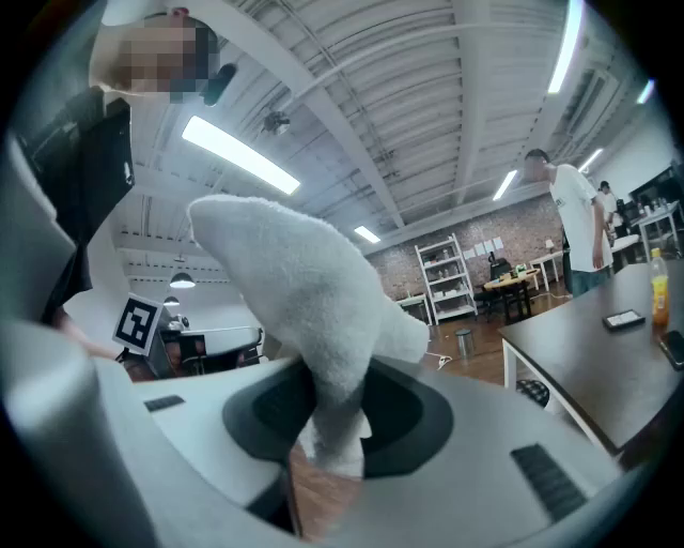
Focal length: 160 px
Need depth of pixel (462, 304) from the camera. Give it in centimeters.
365.3 cm
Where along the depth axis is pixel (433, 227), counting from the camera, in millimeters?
4116 mm
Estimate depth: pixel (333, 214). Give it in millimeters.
3478 mm
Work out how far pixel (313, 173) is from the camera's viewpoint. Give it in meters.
2.170 m
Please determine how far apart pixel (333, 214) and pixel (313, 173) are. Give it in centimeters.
134.2 cm
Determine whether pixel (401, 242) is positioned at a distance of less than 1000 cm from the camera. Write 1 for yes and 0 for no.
1
